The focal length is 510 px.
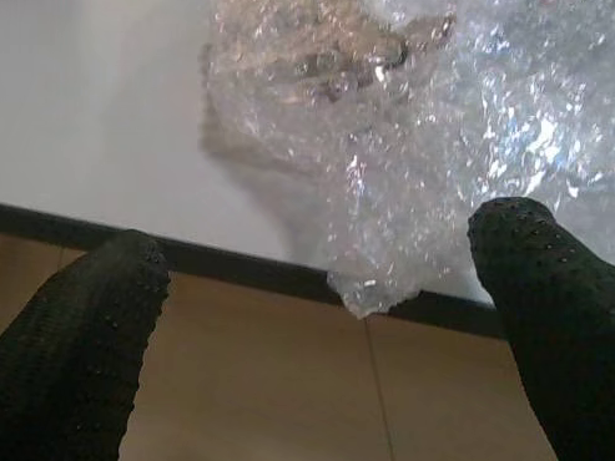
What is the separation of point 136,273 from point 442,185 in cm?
7.3

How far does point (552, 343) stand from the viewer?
7.4cm

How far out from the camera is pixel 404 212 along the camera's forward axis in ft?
0.390

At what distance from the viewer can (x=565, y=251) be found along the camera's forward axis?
0.079 m

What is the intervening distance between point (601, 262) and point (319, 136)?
3.08 inches

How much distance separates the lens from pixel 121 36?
0.611 feet

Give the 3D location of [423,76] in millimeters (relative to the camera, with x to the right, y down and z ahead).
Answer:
(30, -41, 134)

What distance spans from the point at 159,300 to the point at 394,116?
0.243ft

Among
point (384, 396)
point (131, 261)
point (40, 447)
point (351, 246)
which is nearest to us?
point (40, 447)

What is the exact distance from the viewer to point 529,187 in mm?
126

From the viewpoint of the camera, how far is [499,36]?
14.6 centimetres

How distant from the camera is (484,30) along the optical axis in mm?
145

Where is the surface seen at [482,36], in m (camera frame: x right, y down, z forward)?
(0.049, -0.055, 0.144)

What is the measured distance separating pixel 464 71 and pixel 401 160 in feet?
0.110

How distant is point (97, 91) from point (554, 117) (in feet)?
0.466

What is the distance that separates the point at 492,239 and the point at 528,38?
0.285ft

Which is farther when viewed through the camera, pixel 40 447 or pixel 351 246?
pixel 351 246

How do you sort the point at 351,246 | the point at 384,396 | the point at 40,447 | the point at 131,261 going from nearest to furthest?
the point at 40,447
the point at 131,261
the point at 351,246
the point at 384,396

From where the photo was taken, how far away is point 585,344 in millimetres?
69

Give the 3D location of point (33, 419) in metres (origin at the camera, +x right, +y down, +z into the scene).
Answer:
(-0.033, 0.023, 0.060)

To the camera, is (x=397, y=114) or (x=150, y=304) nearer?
(x=150, y=304)

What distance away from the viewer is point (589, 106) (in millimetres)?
141

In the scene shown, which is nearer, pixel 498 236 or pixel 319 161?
pixel 498 236
